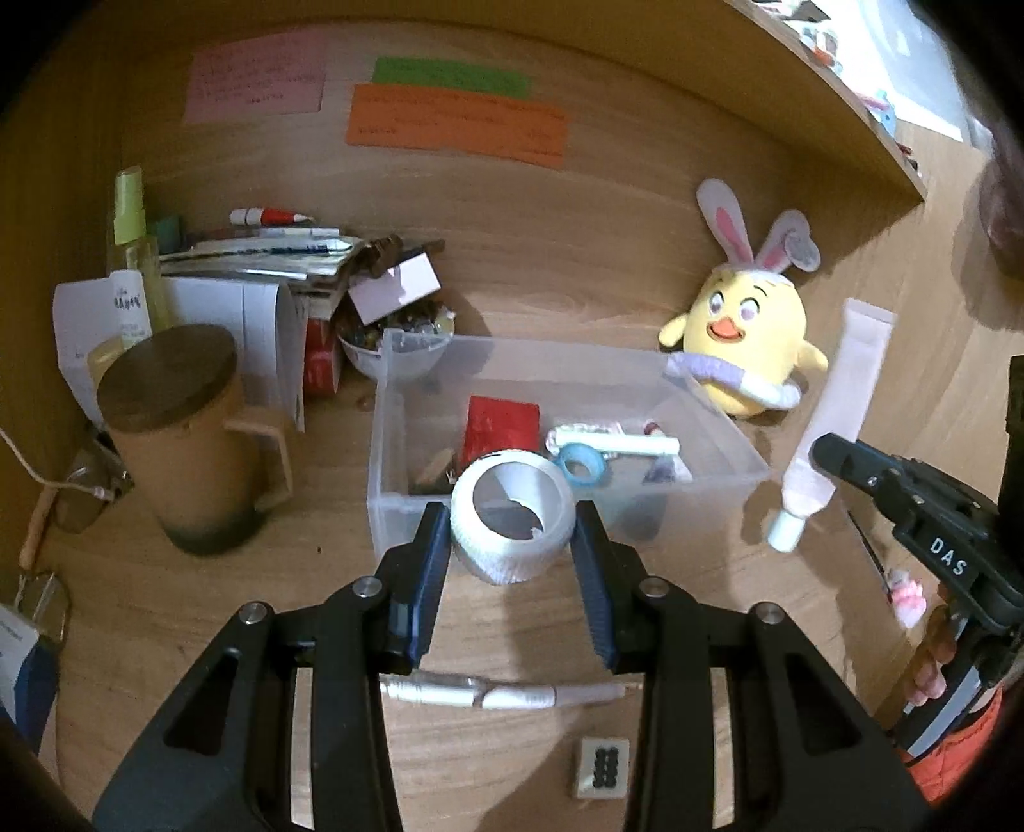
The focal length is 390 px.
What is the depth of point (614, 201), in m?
0.367
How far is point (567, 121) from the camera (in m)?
0.303
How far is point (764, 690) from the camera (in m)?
0.044
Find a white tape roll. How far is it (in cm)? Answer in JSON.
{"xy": [499, 480], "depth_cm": 12.3}
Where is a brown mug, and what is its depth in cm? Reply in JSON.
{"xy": [183, 425], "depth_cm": 13.1}
